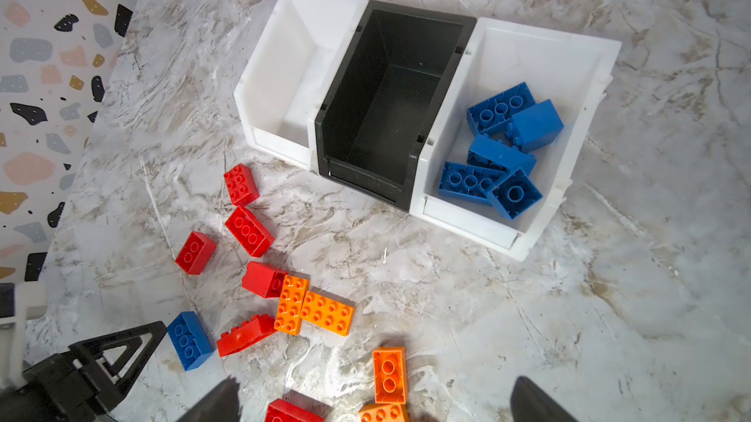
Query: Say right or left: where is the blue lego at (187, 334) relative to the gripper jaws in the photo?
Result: left
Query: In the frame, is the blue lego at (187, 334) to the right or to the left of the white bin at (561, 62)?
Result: left
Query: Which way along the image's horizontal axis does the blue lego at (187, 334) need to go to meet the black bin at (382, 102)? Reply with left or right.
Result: right
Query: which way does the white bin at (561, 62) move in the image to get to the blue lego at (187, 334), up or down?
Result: down
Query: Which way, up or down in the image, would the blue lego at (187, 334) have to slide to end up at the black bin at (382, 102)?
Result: up
